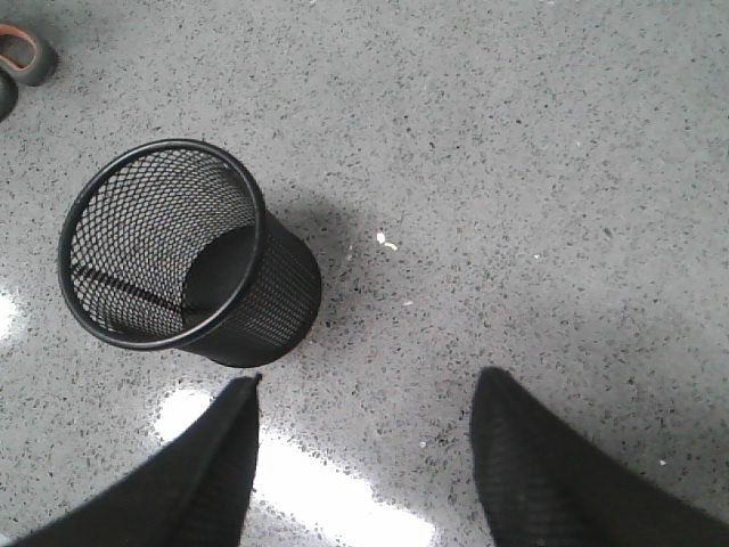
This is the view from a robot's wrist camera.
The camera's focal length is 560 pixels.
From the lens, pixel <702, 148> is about 290 mm away.
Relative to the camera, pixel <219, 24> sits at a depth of 375 mm.
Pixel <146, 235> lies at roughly 279 mm from the camera.
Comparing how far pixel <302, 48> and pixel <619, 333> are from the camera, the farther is pixel <302, 48>.
